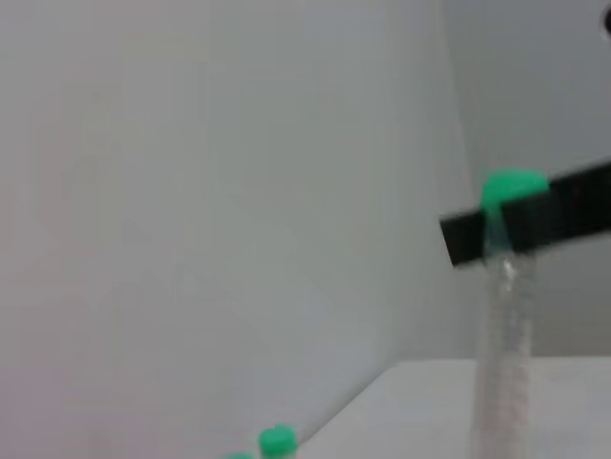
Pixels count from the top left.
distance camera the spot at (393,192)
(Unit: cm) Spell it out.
eighty-one centimetres
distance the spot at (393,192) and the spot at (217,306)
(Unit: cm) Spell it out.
thirty-eight centimetres
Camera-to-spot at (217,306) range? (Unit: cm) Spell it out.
fifty-two centimetres
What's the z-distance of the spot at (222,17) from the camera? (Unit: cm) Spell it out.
fifty-six centimetres
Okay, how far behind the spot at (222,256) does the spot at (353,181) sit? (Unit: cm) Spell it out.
twenty centimetres
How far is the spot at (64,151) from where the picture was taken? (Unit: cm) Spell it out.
forty-one centimetres
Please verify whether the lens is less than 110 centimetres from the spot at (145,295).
yep
